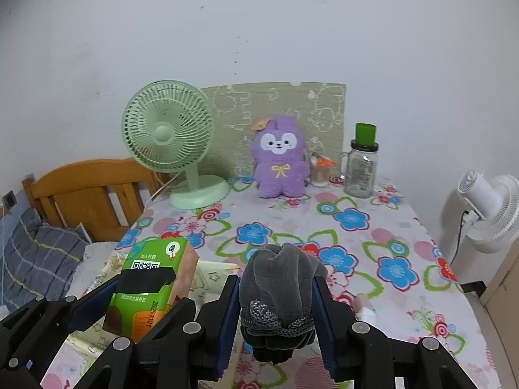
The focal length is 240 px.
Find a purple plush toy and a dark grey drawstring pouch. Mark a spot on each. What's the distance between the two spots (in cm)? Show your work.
Purple plush toy: pixel (277, 149), depth ~ 57.4 cm
Dark grey drawstring pouch: pixel (277, 276), depth ~ 10.5 cm
Difference across the image ~ 20.7 cm
Depth difference = 57.4 - 10.5 = 46.9 cm
Straight-line distance = sqrt(difference across the image**2 + depth difference**2) = sqrt(20.7**2 + 46.9**2) = 51.3 cm
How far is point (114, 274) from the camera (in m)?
0.279
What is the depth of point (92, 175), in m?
0.688
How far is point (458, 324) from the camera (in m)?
0.264
